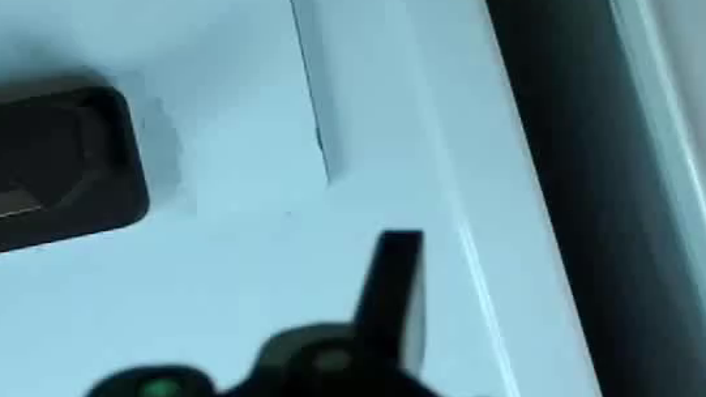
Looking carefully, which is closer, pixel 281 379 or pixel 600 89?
pixel 281 379

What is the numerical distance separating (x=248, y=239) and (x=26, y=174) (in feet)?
0.30

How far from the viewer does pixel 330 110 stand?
1.406ft

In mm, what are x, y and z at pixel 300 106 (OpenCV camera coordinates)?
(-22, -40, 424)

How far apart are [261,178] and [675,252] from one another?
20.3cm

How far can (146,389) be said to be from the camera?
0.364ft

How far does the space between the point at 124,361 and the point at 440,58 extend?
0.19 m

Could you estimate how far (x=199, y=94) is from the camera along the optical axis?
0.43 m

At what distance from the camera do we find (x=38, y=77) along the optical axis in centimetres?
43.3

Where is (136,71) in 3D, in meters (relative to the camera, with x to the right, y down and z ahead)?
(-0.092, -0.055, 0.429)

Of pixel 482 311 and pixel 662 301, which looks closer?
pixel 482 311

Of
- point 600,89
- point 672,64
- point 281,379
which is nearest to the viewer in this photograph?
point 281,379

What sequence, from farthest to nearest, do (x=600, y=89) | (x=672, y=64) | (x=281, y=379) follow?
(x=600, y=89) > (x=672, y=64) > (x=281, y=379)

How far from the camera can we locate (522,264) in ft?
1.40

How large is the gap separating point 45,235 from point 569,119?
28.7 centimetres

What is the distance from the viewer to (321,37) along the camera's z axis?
0.43 metres

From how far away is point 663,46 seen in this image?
1.373 ft

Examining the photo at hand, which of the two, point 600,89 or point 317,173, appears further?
point 600,89

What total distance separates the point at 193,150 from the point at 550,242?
16.2cm

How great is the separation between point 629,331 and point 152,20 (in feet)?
1.04

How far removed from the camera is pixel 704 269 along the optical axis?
43.7 cm

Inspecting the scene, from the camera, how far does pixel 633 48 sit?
17.10 inches

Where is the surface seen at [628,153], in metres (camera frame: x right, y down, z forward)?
(0.141, -0.023, 0.478)
